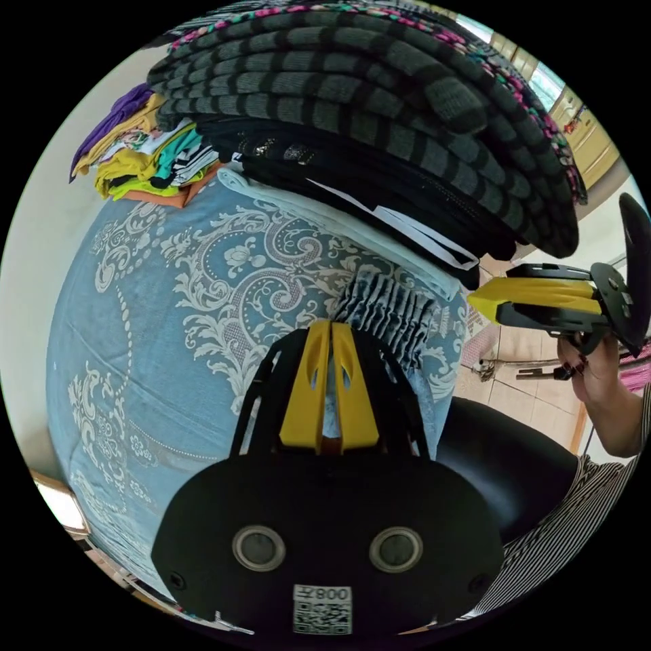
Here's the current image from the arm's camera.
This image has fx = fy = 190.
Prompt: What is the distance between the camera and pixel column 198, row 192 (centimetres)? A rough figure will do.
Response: 26

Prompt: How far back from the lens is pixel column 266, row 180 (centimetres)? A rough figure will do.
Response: 20

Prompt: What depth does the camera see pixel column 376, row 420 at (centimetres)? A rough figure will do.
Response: 7

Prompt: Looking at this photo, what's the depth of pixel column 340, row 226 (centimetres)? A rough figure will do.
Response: 22

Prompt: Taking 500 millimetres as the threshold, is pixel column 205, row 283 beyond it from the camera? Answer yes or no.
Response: No.

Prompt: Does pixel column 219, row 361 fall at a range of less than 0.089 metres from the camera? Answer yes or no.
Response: No.

